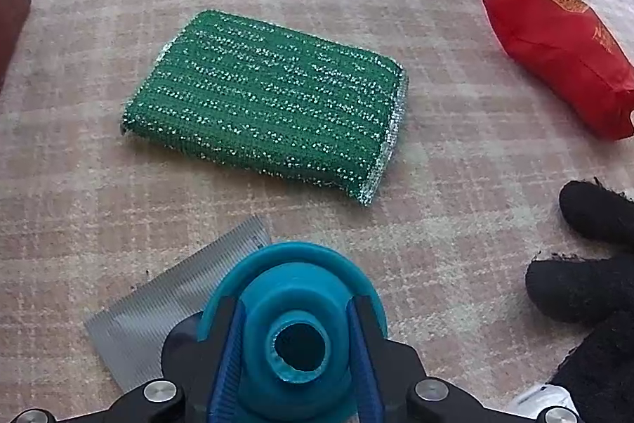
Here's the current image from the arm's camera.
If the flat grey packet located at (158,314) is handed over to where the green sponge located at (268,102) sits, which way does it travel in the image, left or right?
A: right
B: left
A: right
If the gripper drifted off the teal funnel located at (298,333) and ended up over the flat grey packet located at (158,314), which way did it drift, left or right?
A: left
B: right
A: left
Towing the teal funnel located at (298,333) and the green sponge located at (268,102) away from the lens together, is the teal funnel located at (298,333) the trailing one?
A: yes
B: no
A: yes
